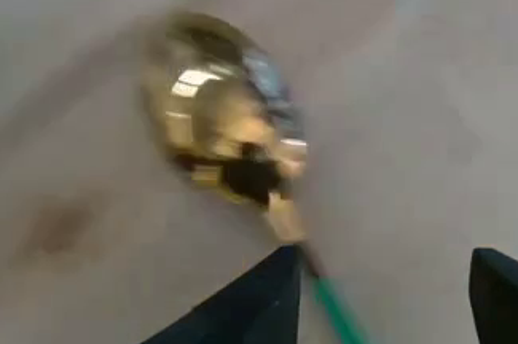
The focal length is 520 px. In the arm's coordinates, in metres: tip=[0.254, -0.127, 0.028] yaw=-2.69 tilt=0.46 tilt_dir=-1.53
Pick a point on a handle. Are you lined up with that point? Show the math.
Handle: pixel (351, 341)
Spot straight below the gripper: (340, 257)
Offset right in the image ≈ 0.003 m
Offset up in the image ≈ -0.023 m
Image right, in the arm's axes = (cos(yaw), sin(yaw)) = (cos(-2.69), sin(-2.69)) = (-0.900, -0.436)
Image up, in the arm's axes = (-sin(yaw), cos(yaw)) = (0.436, -0.900)
Move = offset right × image right + offset up × image up = 0.003 × (-0.900, -0.436) + (-0.023) × (0.436, -0.900) = (-0.013, 0.019) m
New position = tip + move = (0.254, -0.127) + (-0.013, 0.019) = (0.241, -0.108) m
Length of the move = √((-0.013)² + 0.019²) = 0.023 m
Lined up (within 0.02 m)? 0.023 ≥ 0.02, so no
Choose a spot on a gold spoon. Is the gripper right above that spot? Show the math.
Gold spoon: pixel (227, 112)
Spot straight below the gripper: (340, 257)
Offset right in the image ≈ -0.030 m
Offset up in the image ≈ 0.037 m
Image right, in the arm's axes = (cos(yaw), sin(yaw)) = (cos(-2.69), sin(-2.69)) = (-0.900, -0.436)
Image up, in the arm's axes = (-sin(yaw), cos(yaw)) = (0.436, -0.900)
Move = offset right × image right + offset up × image up = -0.030 × (-0.900, -0.436) + 0.037 × (0.436, -0.900) = (0.043, -0.020) m
New position = tip + move = (0.254, -0.127) + (0.043, -0.020) = (0.297, -0.147) m
Length of the move = √(0.043² + (-0.020)²) = 0.047 m
Lined up (within 0.02 m)? 0.047 ≥ 0.02, so no
